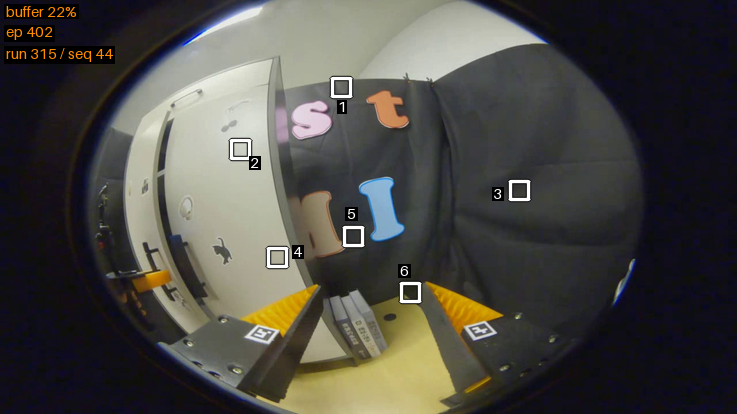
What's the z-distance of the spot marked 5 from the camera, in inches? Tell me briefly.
Estimated at 31.8 inches.

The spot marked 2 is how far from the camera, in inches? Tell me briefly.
Looks like 10.6 inches.

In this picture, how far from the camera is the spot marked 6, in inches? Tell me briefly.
Around 35.6 inches.

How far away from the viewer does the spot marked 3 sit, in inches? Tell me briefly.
It's 22.1 inches away.

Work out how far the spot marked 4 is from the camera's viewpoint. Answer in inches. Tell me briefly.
It's 11.8 inches away.

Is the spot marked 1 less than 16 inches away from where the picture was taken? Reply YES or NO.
NO

